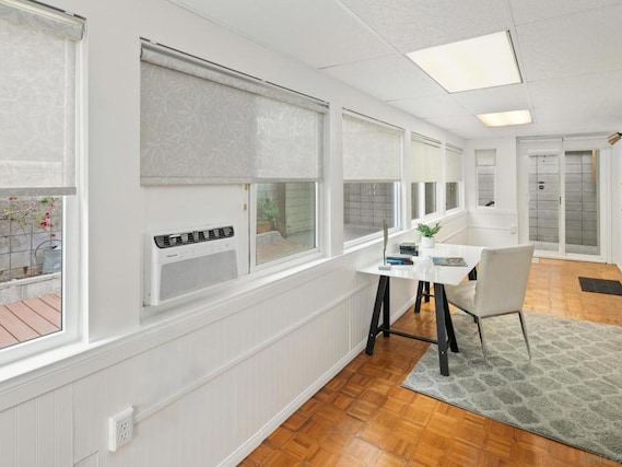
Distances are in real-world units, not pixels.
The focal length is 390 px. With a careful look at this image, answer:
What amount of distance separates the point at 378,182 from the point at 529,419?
2233 millimetres

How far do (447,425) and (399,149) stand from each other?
2.78m

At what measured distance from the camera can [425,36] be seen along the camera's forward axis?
6.86 feet

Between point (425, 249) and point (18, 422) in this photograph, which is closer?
point (18, 422)

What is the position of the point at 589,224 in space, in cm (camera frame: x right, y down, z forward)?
(499, -16, 686)

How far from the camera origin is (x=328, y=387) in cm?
277

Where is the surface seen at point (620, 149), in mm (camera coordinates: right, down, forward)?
(4796, -1304, 5932)

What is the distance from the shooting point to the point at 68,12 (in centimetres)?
132

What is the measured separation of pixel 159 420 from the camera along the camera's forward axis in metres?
1.65

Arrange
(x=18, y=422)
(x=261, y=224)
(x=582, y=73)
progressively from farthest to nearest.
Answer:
(x=582, y=73) → (x=261, y=224) → (x=18, y=422)

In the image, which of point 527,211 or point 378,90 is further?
point 527,211

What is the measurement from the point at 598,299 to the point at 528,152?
315 cm

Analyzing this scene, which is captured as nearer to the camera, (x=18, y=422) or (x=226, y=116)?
(x=18, y=422)

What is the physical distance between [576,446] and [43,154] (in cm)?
287

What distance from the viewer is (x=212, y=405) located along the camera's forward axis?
1.90m

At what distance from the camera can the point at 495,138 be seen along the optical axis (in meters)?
6.68

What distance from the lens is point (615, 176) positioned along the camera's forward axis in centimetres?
621

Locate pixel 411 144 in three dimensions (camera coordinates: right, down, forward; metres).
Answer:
(1.15, -1.01, 4.42)

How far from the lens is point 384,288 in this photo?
3266 millimetres

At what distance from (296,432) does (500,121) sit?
4.56 m

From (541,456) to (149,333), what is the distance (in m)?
2.10

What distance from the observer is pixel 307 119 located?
8.69 feet

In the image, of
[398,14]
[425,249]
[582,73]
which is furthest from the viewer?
[425,249]
